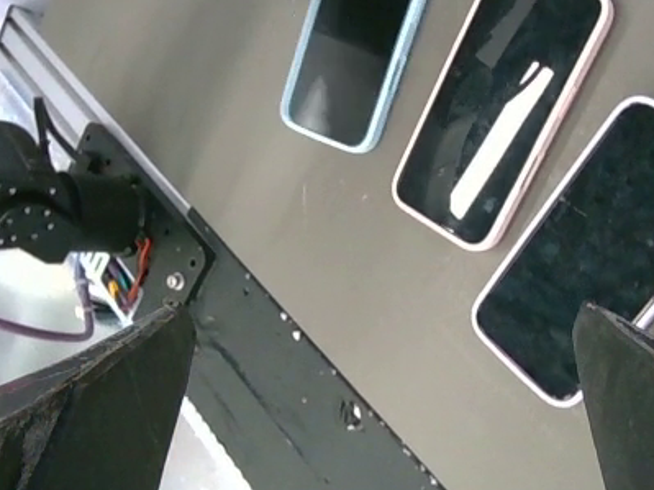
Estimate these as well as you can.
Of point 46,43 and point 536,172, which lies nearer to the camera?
point 536,172
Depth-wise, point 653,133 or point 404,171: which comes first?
point 653,133
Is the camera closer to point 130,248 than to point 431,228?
no
